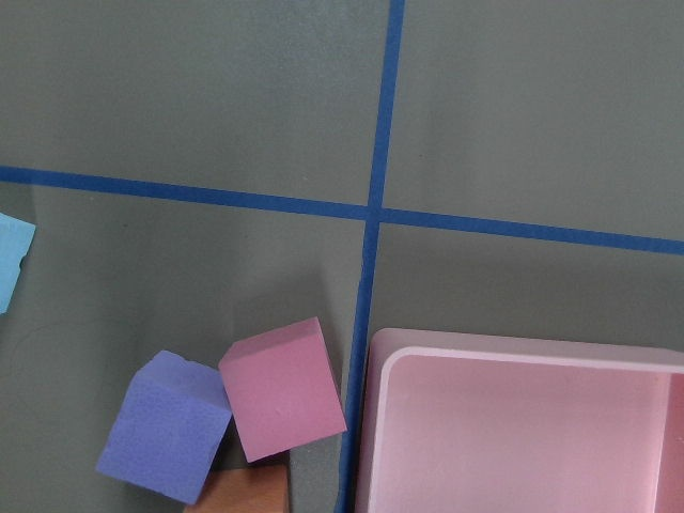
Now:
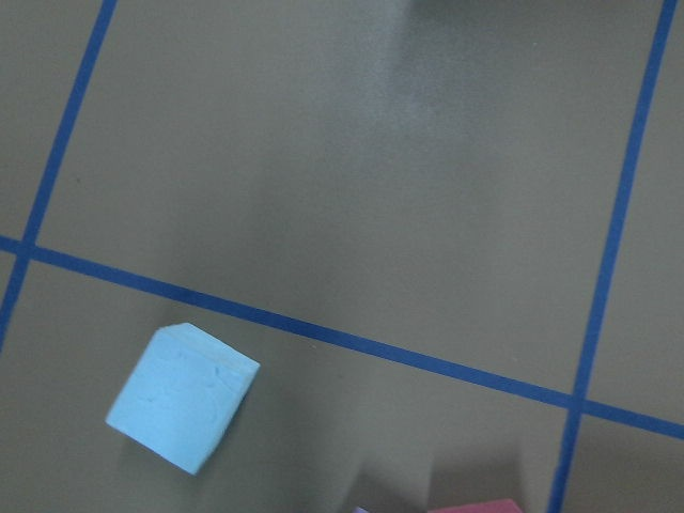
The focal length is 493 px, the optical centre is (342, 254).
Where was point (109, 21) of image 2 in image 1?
out of view
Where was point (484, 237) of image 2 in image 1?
[254, 56]
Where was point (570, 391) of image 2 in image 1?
[365, 202]
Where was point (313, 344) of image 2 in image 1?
[91, 196]
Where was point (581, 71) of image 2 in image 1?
out of view
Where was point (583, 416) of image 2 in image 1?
[381, 225]
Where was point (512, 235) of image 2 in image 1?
[283, 49]
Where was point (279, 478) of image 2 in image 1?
[82, 336]
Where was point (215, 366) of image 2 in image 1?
out of view
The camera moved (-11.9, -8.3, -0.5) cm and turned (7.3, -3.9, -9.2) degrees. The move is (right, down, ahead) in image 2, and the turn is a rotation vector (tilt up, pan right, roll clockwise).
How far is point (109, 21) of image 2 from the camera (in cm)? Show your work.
Same point in image 1: out of view, so can't triangulate
Estimated depth ≈ 36.0 cm
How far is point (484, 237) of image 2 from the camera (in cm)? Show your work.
Same point in image 1: (254, 56)
Lens distortion: small
With the camera's turn undone = (254, 56) rotated by (-7.3, 3.9, 9.2) degrees = (317, 119)
Shift in x = 317 − 484 = -167 px
Pixels from centre = 317 − 342 = -25 px
Depth = (focal length × move right − pixels from centre × move ahead) ÷ shift = (493 × (-11.9) − (-25) × (-0.5)) ÷ (-167) = (-5866.7 − 12.5) ÷ (-167) = -5879.2 ÷ (-167) = 35.2 cm
